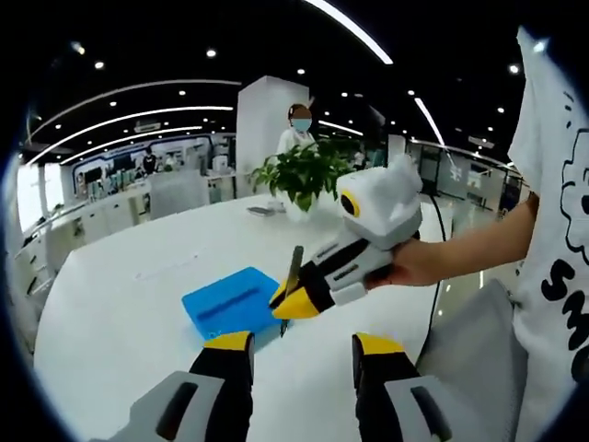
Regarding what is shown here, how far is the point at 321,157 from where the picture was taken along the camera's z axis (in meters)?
0.70

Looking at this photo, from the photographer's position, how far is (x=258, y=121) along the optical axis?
2.69 m

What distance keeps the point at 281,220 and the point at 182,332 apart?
2.001 ft

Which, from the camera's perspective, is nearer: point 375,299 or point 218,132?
point 375,299

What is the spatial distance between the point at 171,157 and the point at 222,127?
1632mm

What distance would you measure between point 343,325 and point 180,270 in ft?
1.42

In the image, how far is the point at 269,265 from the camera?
0.51 meters

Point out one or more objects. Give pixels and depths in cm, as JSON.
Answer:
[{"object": "container", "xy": [219, 299], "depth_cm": 34.8}, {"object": "potted plant", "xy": [304, 175], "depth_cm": 63.9}, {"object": "tweezers", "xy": [296, 261], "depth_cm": 19.6}]

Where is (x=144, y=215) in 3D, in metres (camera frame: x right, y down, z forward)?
(-2.818, -0.407, 2.552)

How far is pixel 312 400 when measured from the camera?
0.20 metres

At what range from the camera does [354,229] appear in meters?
0.20

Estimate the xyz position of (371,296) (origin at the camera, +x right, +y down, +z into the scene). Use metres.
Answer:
(0.149, 0.128, 0.406)

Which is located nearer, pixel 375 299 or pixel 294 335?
pixel 294 335

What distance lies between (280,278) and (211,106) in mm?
4883

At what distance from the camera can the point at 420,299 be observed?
38.3cm

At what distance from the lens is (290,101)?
2712 mm

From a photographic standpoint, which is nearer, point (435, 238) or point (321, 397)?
point (321, 397)

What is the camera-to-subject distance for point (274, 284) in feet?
1.19
